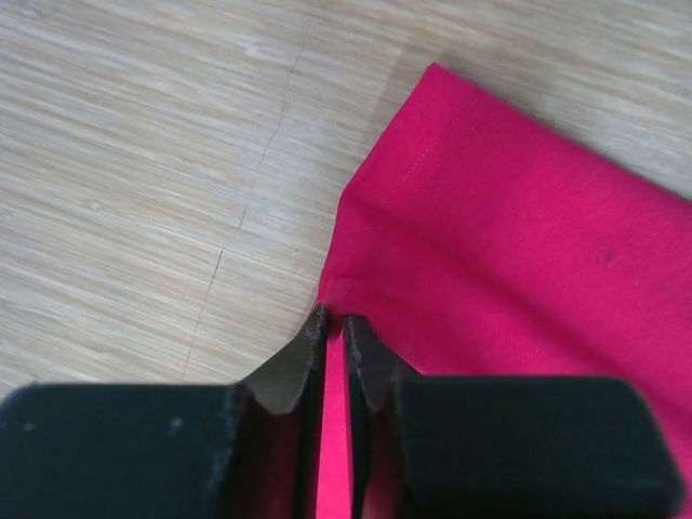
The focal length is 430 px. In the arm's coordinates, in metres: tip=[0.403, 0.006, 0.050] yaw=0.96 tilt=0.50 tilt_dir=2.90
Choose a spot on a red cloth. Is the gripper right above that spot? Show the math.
Red cloth: pixel (495, 249)
Where the gripper would land: (350, 281)
Gap right in the image ~ 0.055 m
Gap up in the image ~ 0.018 m
Image right, in the arm's axes = (cos(yaw), sin(yaw)) = (cos(0.96), sin(0.96)) = (0.574, 0.819)
Image up, in the arm's axes = (-sin(yaw), cos(yaw)) = (-0.819, 0.574)
Move = gap right * image right + gap up * image up = 0.055 * (0.574, 0.819) + 0.018 * (-0.819, 0.574) = (0.017, 0.055) m
Goal = tip + move = (0.403, 0.006) + (0.017, 0.055) = (0.420, 0.061) m
Distance to move = sqrt(0.017**2 + 0.055**2) = 0.058 m
Lined up (within 0.02 m)? 0.058 >= 0.02, so no
